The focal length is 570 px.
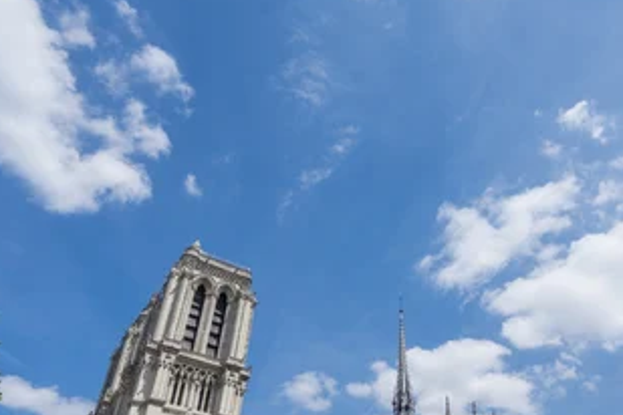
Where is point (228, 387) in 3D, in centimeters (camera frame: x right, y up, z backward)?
(-576, -1321, -4184)

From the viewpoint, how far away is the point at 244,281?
48567mm

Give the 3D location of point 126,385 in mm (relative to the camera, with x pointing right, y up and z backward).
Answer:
(-13267, -13260, -43510)

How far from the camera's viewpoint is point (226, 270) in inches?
1898

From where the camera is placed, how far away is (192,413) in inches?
1566

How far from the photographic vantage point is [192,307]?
149ft

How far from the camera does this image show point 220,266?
48084 millimetres

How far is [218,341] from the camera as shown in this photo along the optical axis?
45.3 m

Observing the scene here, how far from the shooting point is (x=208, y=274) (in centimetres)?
4693

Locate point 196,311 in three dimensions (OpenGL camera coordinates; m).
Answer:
(-8.62, -8.25, -45.63)

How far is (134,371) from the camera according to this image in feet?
138

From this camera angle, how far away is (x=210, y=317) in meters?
45.1
